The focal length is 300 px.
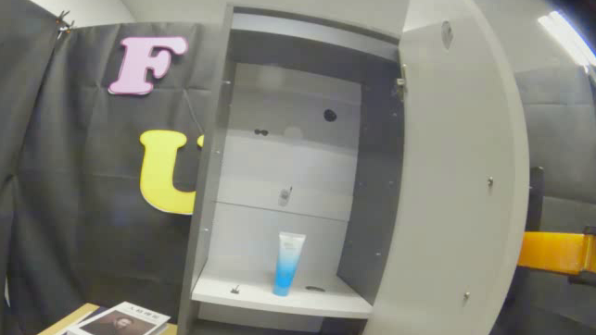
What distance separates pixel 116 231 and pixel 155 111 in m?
0.556

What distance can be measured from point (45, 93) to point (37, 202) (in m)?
0.550

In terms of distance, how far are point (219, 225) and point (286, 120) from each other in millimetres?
394

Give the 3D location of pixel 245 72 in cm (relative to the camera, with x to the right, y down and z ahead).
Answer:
(-14.0, -33.5, 86.6)

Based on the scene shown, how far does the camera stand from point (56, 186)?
0.843 m

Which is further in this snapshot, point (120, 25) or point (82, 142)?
point (120, 25)

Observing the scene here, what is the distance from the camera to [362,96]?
0.894 m

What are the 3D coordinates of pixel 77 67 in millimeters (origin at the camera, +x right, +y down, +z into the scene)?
(-903, -578, 986)

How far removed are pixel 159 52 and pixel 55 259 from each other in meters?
1.105

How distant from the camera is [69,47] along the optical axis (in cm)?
97.2

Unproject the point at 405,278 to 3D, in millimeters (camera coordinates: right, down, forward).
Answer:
(201, 200, 463)

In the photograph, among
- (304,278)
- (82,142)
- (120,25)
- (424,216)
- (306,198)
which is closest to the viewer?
(424,216)

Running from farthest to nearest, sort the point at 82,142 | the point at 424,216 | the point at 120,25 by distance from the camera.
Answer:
the point at 120,25 > the point at 82,142 > the point at 424,216

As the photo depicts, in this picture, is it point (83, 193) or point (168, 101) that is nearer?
point (83, 193)

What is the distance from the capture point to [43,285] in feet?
2.446

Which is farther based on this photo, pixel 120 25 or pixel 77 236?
pixel 120 25

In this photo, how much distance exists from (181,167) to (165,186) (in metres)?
0.096

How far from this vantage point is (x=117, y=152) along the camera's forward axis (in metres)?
0.961

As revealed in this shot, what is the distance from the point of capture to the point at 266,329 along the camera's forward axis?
73.1 cm

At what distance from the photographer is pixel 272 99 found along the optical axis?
865 millimetres

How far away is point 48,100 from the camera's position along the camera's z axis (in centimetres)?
88.7

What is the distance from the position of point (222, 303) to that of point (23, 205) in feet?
3.196

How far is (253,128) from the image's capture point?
0.840 metres
